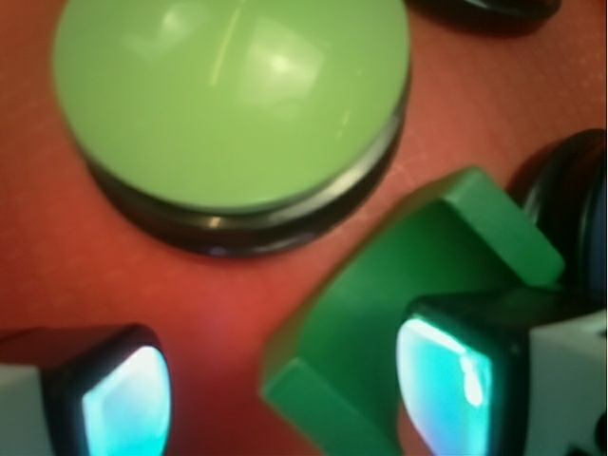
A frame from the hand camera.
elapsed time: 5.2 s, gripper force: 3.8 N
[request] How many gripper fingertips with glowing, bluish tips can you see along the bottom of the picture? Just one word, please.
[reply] Two
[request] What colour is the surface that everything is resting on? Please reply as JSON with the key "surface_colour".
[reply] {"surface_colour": "red"}
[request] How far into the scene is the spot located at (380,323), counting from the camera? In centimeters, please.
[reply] 7 centimeters
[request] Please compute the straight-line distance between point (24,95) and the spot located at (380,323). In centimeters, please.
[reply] 12 centimeters
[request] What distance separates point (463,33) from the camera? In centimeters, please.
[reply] 10 centimeters
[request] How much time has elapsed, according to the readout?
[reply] The elapsed time is 5.2 s.
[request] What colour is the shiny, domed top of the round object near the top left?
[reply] The shiny, domed top is light green.
